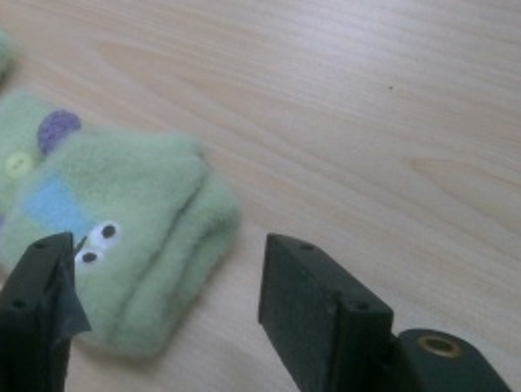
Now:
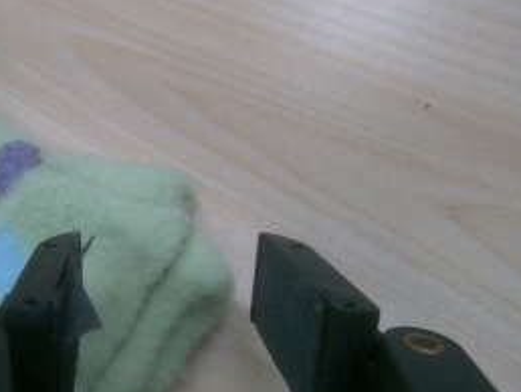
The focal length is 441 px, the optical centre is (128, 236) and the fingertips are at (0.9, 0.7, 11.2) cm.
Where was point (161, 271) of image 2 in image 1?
[185, 200]
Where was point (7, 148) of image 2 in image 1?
[53, 115]
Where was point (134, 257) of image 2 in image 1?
[162, 190]
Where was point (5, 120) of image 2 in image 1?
[45, 101]
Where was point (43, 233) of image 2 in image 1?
[86, 180]
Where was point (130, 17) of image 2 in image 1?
[145, 26]
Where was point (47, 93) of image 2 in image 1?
[77, 85]
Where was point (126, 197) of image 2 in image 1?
[152, 151]
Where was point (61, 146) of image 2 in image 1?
[91, 123]
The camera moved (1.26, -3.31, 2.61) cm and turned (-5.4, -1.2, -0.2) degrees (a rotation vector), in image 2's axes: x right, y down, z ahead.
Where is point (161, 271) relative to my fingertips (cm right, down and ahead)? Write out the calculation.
Match in image 1: (185, 200)
Lens distortion: small
Corrected for the turn = (185, 200) rotated by (5.4, 1.2, 0.2) degrees = (195, 158)
Disparity in y = 158 - 271 = -113 px
Pixels from centre = 158 - 236 = -78 px
Depth = (focal length * move down - pixels from centre * move ahead) / disparity = (441 * (-3.31) - (-78) * 2.61) / (-113) = (-1459.71 - (-203.58)) / (-113) = -1256.13 / (-113) = 11.1 cm
Right of the camera = (x - centre x) * depth / focal length = (161 - 128) * 11.1 / 441 = 0.8 cm
Down from the camera = (y - centre y) * depth / focal length = (271 - 236) * 11.1 / 441 = 0.9 cm
Offset = (right, down, depth) - fingertips = (0.8, 0.9, 11.1) - (0.9, 0.7, 11.2) = (-0.1, 0.2, -0.1) cm
Between the fingers? yes
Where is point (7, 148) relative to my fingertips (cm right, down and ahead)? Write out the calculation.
Match in image 1: (53, 115)
Lens distortion: small
Corrected for the turn = (53, 115) rotated by (5.4, 1.2, 0.2) degrees = (61, 69)
Disparity in y = 69 - 148 = -79 px
Pixels from centre = 69 - 236 = -167 px
Depth = (focal length * move down - pixels from centre * move ahead) / disparity = (441 * (-3.31) - (-167) * 2.61) / (-79) = (-1459.71 - (-435.87)) / (-79) = -1023.84 / (-79) = 13.0 cm
Right of the camera = (x - centre x) * depth / focal length = (7 - 128) * 13.0 / 441 = -3.6 cm
Down from the camera = (y - centre y) * depth / focal length = (148 - 236) * 13.0 / 441 = -2.6 cm
Offset = (right, down, depth) - fingertips = (-3.6, -2.6, 13.0) - (0.9, 0.7, 11.2) = (-4.5, -3.3, 1.8) cm
Between the fingers? no
